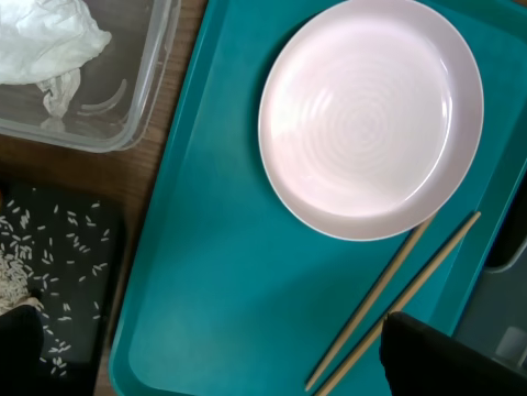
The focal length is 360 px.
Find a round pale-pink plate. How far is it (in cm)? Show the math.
Position in the image: (371, 114)
Endpoints: (259, 120), (482, 120)
Apparent size = 482 - 259 = 223 px
Real size: about 18.5 cm
Distance = focal length * real size / apparent size = 360 * 18.5 / 223 = 29.9 cm
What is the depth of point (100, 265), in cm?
29.2
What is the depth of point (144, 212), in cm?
29.1
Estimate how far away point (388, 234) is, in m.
0.30
